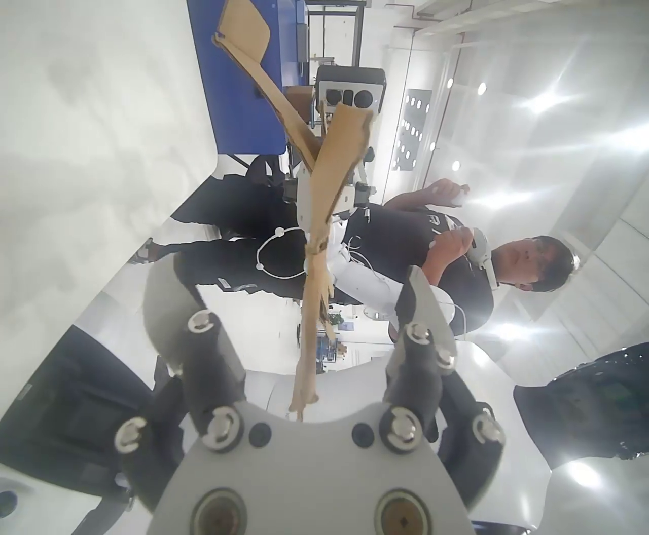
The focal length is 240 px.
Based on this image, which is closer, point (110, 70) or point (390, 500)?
point (390, 500)

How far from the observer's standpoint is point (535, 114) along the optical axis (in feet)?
12.59

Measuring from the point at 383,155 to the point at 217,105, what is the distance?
7116 millimetres

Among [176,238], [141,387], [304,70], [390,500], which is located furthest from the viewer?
[176,238]

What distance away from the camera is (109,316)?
67.6 cm

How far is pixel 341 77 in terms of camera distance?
0.741 feet

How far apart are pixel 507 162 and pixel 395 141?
3.03m

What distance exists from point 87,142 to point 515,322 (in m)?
6.08

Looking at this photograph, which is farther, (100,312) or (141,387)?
(141,387)

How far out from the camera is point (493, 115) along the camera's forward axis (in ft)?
15.32

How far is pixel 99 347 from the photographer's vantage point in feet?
2.07

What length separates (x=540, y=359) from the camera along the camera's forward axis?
3.87m

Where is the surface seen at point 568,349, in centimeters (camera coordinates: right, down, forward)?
(394.5, 128.1, 347.7)

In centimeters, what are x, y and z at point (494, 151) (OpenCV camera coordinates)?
(360.6, -231.5, 466.9)

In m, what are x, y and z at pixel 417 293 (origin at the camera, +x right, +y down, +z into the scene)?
(0.048, 0.012, 0.113)

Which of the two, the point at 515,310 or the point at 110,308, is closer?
the point at 110,308

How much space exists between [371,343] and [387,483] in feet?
20.22

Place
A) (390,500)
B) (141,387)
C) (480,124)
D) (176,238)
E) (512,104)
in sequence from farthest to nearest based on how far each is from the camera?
(480,124) > (512,104) > (176,238) > (141,387) > (390,500)

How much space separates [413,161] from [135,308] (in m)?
7.49

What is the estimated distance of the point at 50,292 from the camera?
0.734 ft

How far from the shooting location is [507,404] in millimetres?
347

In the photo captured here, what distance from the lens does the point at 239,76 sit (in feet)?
1.74

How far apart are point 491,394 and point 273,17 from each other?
0.81 metres
